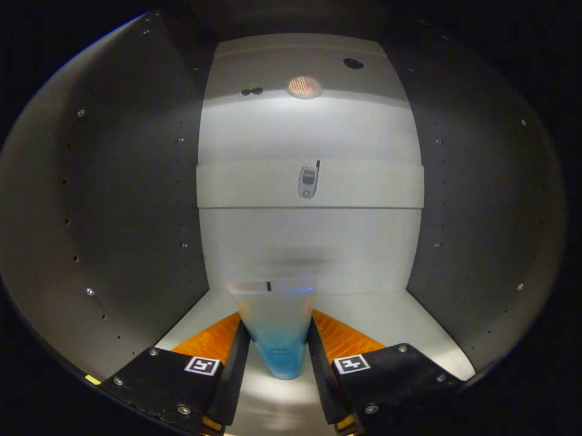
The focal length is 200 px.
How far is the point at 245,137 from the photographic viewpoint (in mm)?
255

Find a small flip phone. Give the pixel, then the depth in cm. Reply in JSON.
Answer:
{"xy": [308, 180], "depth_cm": 25.5}

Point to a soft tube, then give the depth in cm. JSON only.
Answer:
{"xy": [276, 315], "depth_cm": 10.0}

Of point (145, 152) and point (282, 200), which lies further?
point (282, 200)

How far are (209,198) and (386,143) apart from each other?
26.9 centimetres

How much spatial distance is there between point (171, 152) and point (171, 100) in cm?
8.5

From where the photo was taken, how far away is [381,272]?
26.9cm

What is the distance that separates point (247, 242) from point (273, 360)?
0.610 ft

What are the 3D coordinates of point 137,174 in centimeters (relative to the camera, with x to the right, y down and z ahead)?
(-15.1, -5.3, 15.1)

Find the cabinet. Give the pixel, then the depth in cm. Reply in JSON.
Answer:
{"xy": [306, 241], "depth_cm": 26.5}

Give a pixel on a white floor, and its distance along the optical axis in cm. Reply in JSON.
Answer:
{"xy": [397, 318], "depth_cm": 20.2}

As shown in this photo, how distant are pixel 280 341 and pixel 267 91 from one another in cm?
35.1

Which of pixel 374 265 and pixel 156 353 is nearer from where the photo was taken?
pixel 156 353

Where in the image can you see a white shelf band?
(373,185)

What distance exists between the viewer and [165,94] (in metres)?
0.161

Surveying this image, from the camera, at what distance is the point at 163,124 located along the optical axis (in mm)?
176

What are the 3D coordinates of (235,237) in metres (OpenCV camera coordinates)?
(-0.078, 0.032, 0.271)

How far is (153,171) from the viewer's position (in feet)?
0.573

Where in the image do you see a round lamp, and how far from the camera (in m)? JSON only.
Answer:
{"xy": [305, 86], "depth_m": 0.243}

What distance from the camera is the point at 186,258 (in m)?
0.240

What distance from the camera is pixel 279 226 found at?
0.868 ft

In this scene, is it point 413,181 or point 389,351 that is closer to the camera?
point 389,351

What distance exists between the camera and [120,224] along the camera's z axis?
13.1cm
